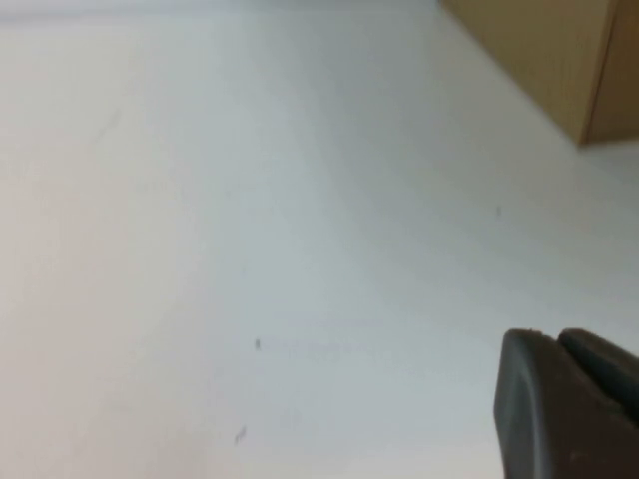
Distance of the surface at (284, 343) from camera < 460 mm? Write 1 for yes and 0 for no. 1
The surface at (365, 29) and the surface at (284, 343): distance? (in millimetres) 370 mm
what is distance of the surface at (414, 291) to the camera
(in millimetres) 289 mm
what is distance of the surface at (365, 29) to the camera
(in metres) 0.546 m
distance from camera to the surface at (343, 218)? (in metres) 0.336 m
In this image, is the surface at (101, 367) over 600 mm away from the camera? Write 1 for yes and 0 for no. 0
